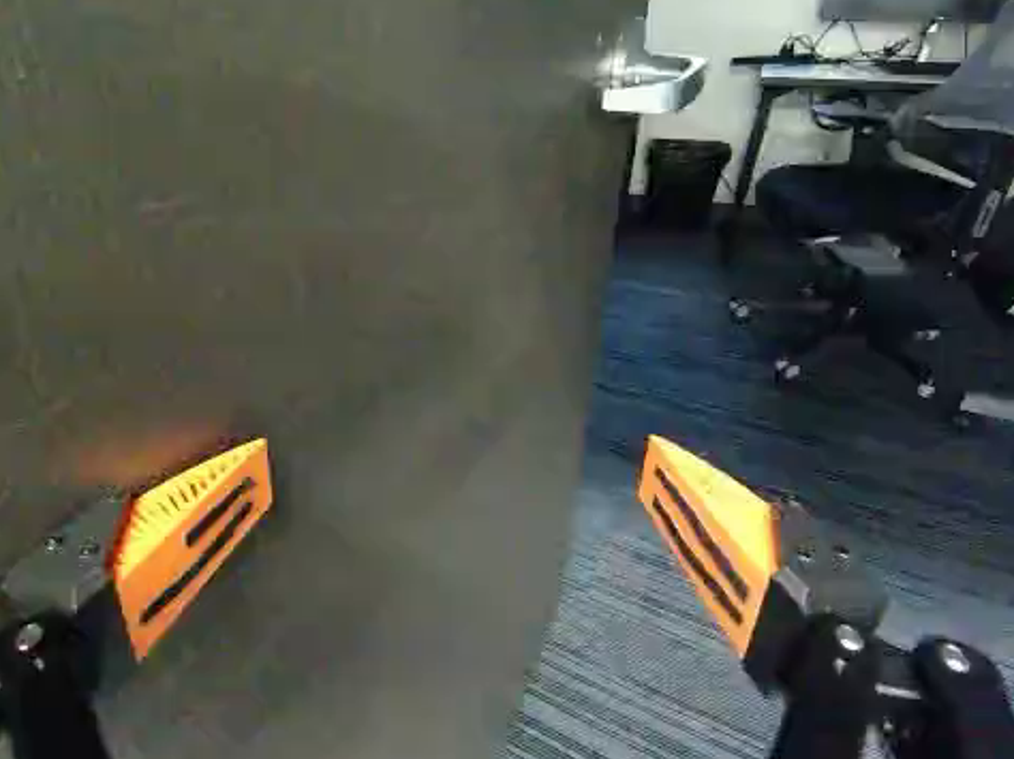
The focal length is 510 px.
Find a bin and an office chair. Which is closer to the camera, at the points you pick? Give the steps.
Bin: at (681, 184), depth: about 252.2 cm
Office chair: at (968, 152), depth: about 129.1 cm
Compare the depths: 129.1 < 252.2
Closer to the camera: office chair
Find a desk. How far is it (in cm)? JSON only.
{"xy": [828, 75], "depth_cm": 189.7}
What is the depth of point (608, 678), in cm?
93.6
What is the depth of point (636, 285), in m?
2.16
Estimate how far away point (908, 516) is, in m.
1.17
